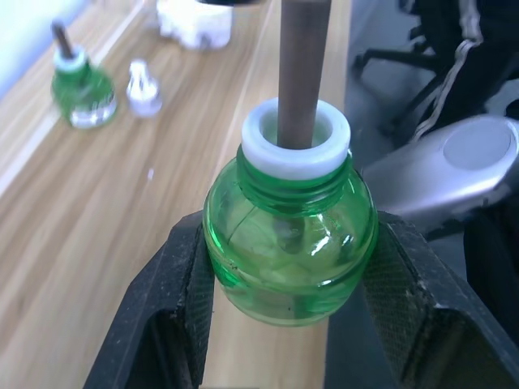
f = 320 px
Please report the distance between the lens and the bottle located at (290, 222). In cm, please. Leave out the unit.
6.7
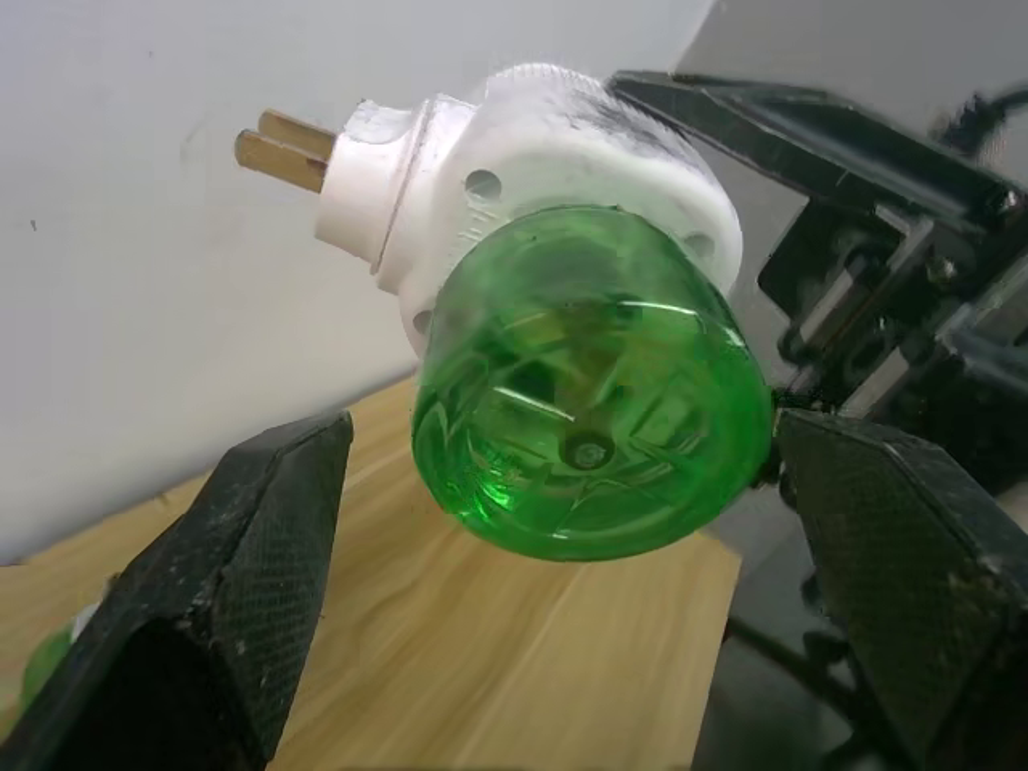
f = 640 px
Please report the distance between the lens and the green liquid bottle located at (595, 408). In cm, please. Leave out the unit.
8.7
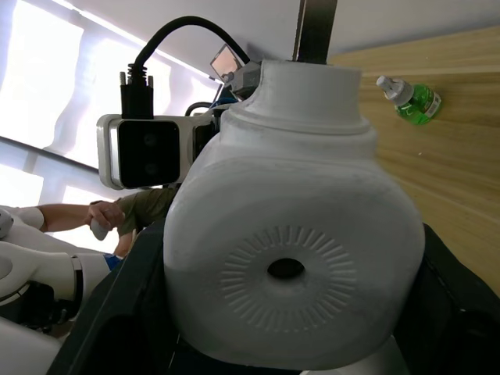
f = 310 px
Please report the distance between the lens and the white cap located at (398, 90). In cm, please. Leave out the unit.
36.0
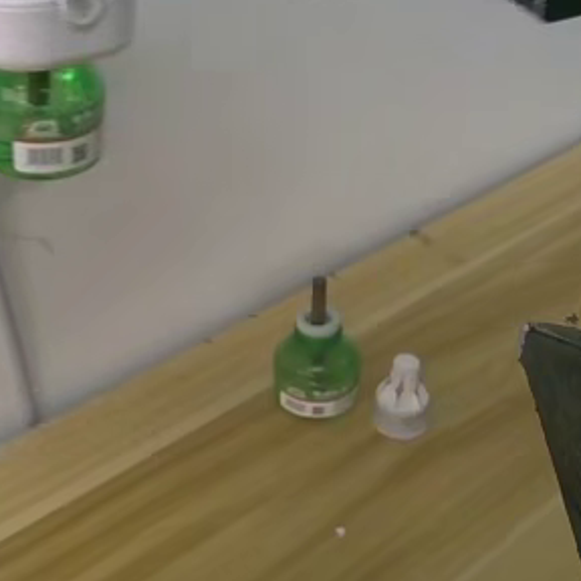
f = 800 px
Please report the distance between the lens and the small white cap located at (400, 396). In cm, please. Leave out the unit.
39.4
